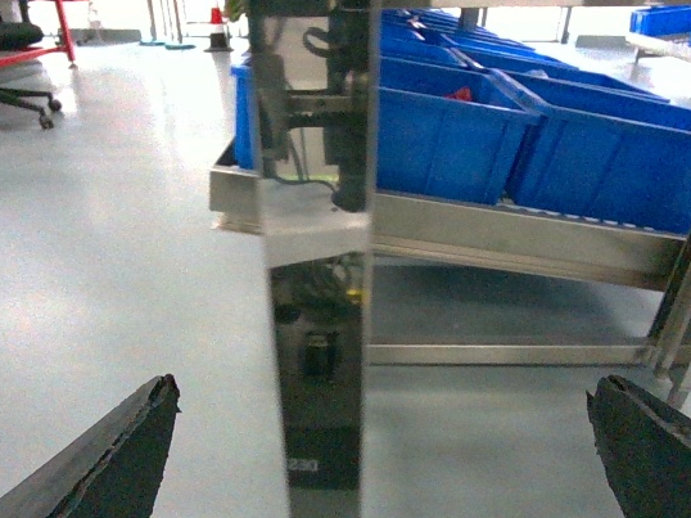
Estimate the depth separation of the point at (659,382) relative to the point at (82,456). Reply in plain English. Compared with the point at (82,456), the point at (659,382) is farther from the lens by 0.860 m.
Estimate the depth separation of the point at (671,397) relative to the point at (87,510). Reply in plain English. Compared with the point at (87,510), the point at (671,397) is farther from the lens by 0.815 m.
Estimate the depth separation of the point at (523,172) relative to the point at (68,474). Reply in plain English. Compared with the point at (68,474), the point at (523,172) is farther from the lens by 0.799 m.
please estimate depth for the point at (551,131)
Reply in plain English. In this image, the depth of the point at (551,131) is roughly 0.820 m.
Can you measure the point at (671,397) to the point at (659,382)? Reply in plain English. The real-world distance between the point at (671,397) and the point at (659,382) is approximately 0.053 m.
Not the pixel distance, the real one: how far is the point at (82,456) from the point at (87,510)? Reply in plain English. Between the point at (82,456) and the point at (87,510), the distance is 0.008 m.
